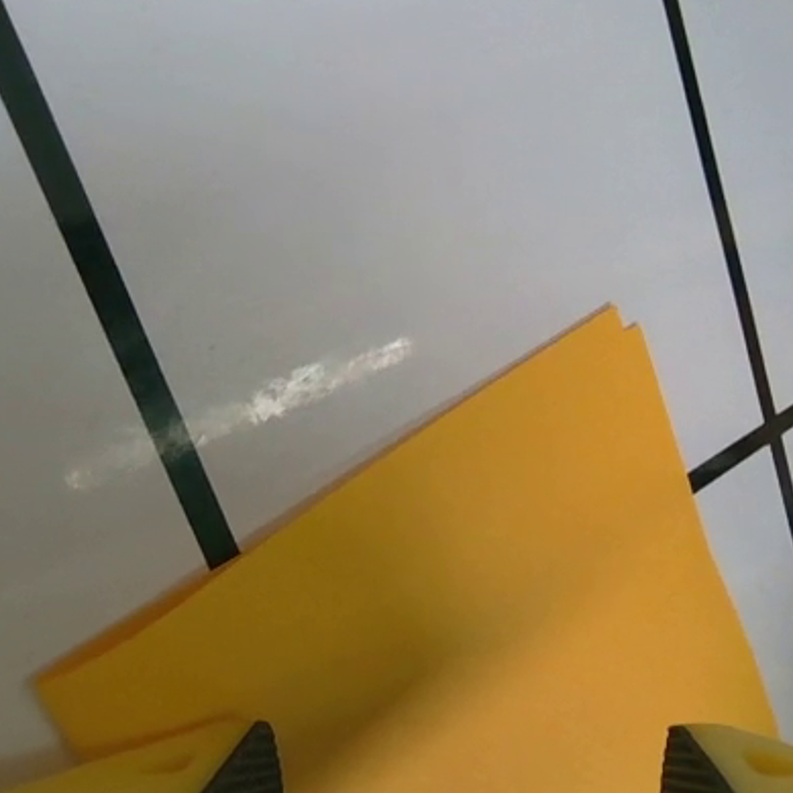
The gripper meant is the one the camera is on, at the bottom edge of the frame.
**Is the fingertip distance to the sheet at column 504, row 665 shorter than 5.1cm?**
yes

